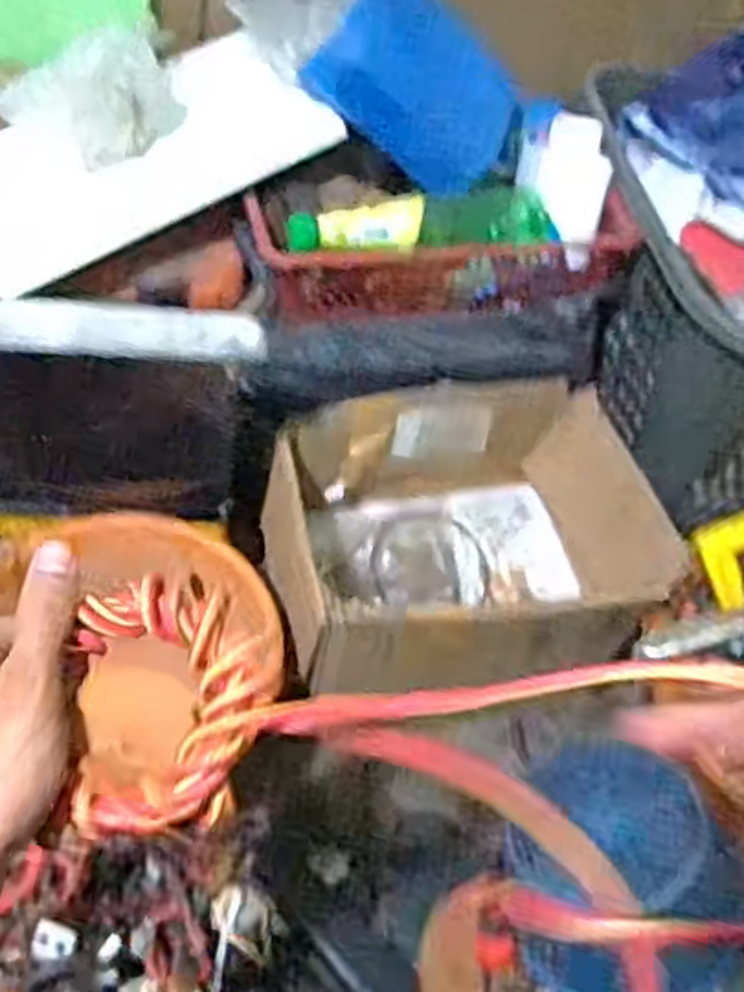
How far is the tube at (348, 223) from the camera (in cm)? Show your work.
Edges: (286, 223), (423, 223)
Physical size ≈ 11.4 cm
Size in pixels = 423 − 286 = 137 px
Focal length ≈ 1030 px
Distance = focal length × physical size / size in pixels = 1030 × 11.4 / 137 = 85.7 cm
